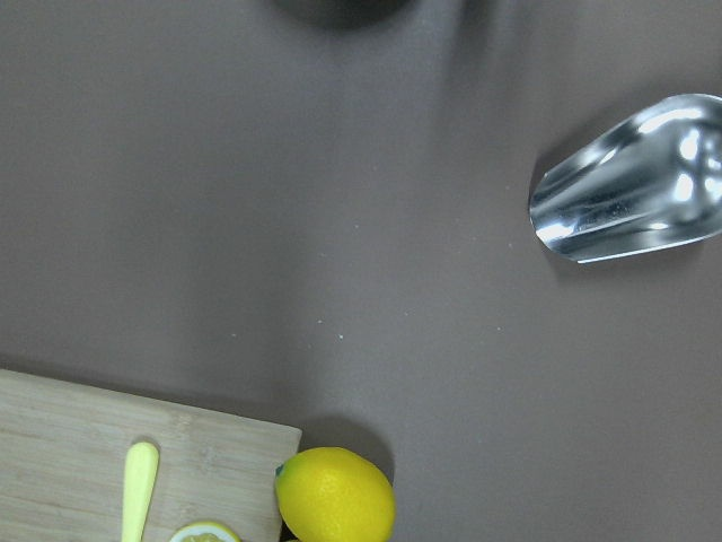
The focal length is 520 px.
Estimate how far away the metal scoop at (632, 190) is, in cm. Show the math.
Real span ≈ 8.5 cm
Edge pixels: (619, 123), (644, 252)
Span in pixels = √((644 − 619)² + (252 − 123)²) = 131 px
Depth = focal length × real span / span in pixels = 520 × 8.5 / 131 = 33.7 cm
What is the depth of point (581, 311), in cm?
38.5
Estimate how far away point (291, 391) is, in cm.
38.9
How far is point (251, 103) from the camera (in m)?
0.38
